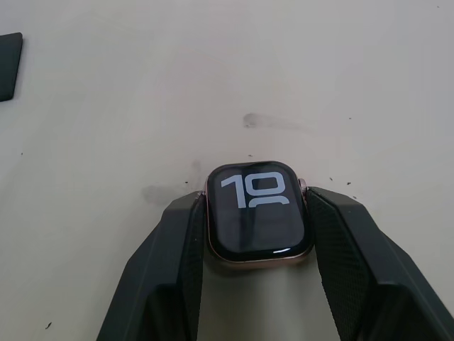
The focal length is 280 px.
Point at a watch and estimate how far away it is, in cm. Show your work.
Position in the image: (259, 229)
Edges: (253, 163), (262, 267)
Apparent span = √((262 − 253)² + (267 − 163)²) = 104 px
True span ≈ 3.6 cm
Distance from the camera = focal length × true span / apparent span = 280 × 3.6 / 104 = 9.7 cm
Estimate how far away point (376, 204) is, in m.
0.103
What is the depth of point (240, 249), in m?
0.087
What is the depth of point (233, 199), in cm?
9.6
